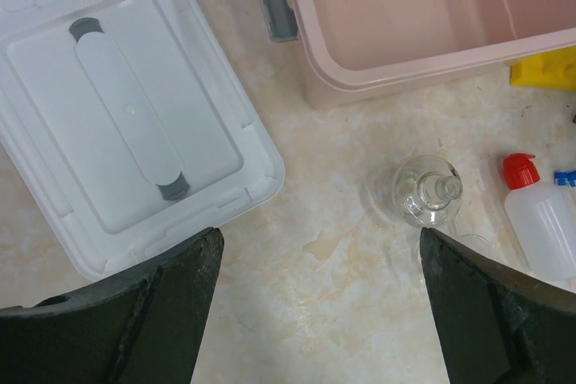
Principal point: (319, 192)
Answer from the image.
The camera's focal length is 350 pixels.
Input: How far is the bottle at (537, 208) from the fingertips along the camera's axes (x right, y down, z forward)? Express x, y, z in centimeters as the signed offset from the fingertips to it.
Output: (24.3, -0.1, 23.4)
